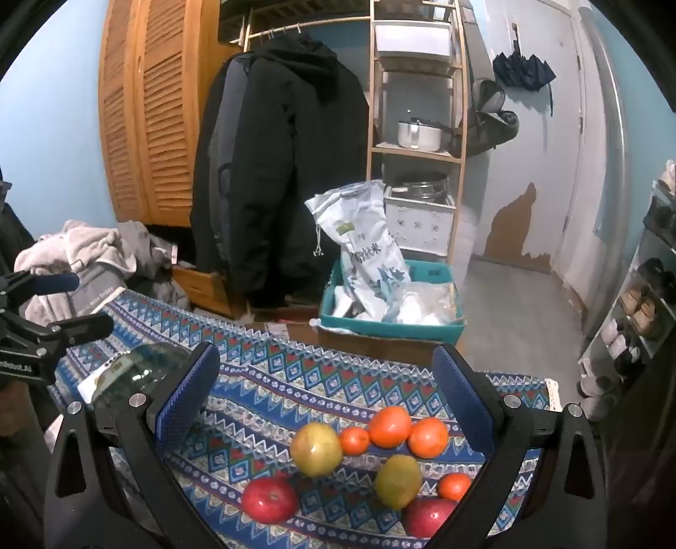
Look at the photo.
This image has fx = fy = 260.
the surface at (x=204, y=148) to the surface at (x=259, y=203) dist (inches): 10.9
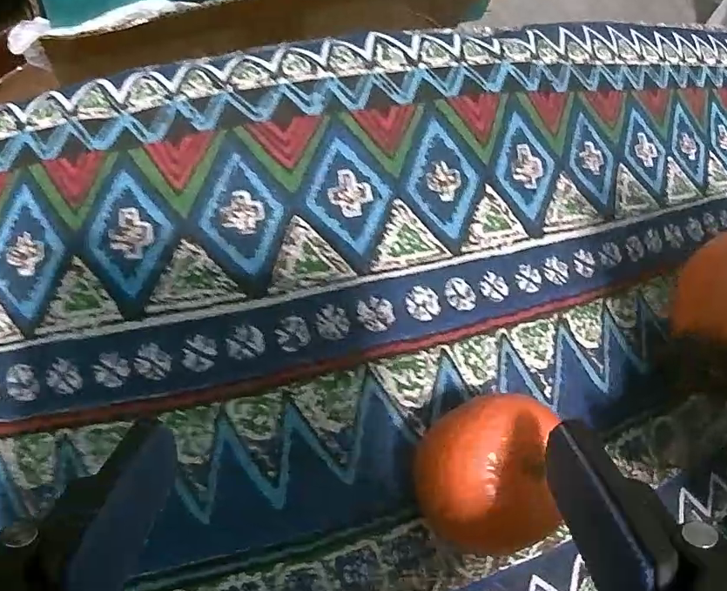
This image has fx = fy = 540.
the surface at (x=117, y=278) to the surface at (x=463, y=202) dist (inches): 4.7
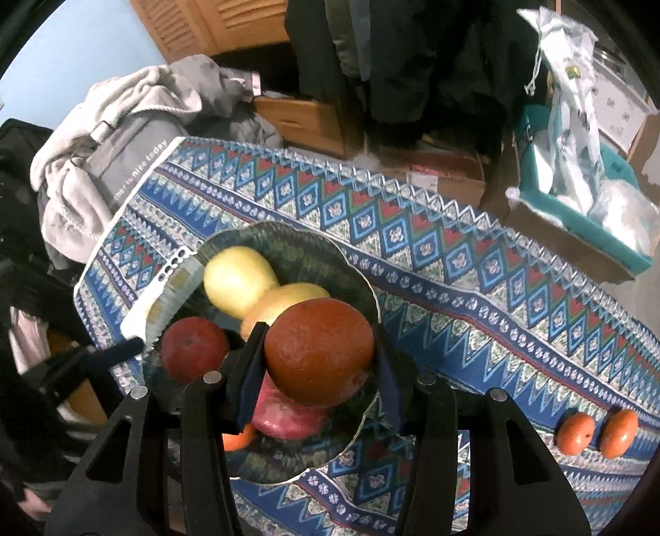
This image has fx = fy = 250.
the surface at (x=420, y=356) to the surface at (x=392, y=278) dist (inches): 3.2
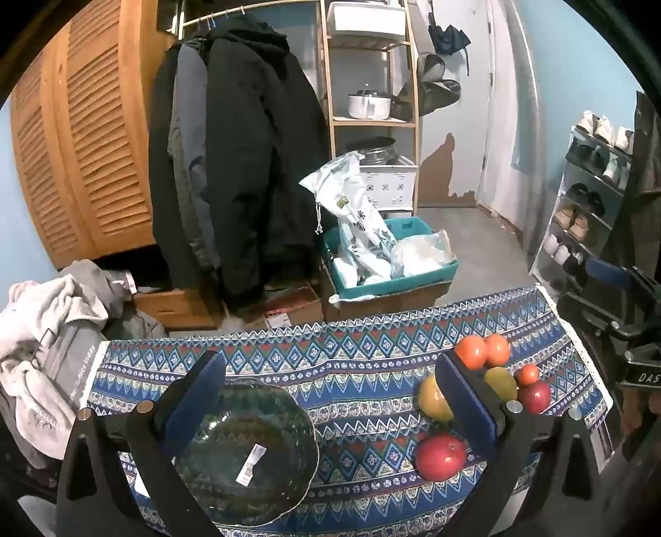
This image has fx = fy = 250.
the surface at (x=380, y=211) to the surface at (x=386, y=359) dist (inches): 22.3
